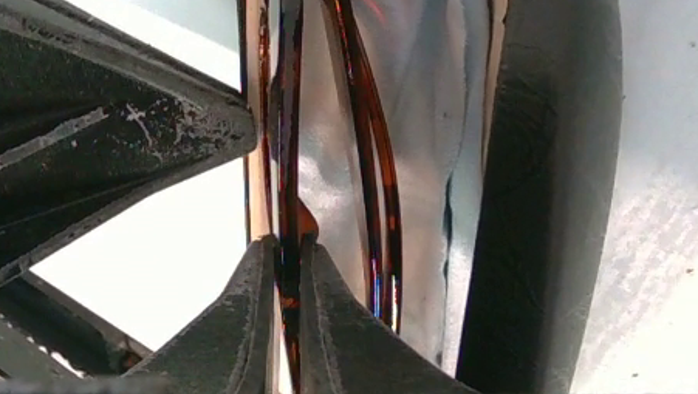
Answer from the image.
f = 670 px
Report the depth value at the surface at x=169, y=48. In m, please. 0.191 m
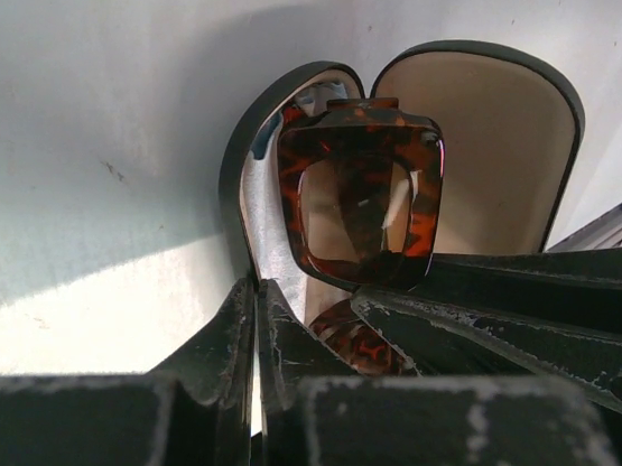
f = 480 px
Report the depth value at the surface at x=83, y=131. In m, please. 0.112 m
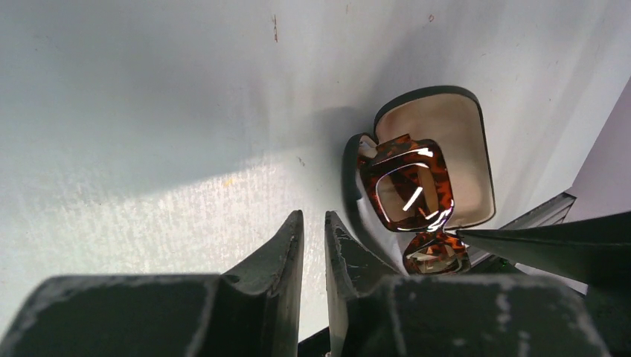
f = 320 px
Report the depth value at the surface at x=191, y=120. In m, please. 0.135 m
